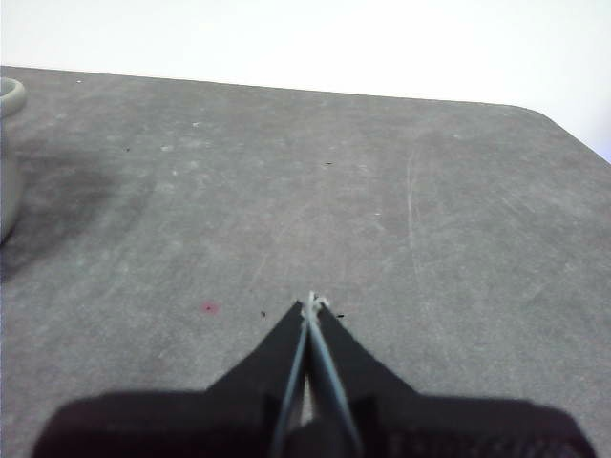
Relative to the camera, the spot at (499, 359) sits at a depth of 27.5cm.
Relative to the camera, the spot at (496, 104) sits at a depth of 73.7cm.
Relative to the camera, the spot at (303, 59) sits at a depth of 69.3cm.
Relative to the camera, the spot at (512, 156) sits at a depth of 55.5cm.
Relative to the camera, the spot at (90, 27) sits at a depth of 66.4cm.
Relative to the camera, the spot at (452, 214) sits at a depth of 42.3cm.
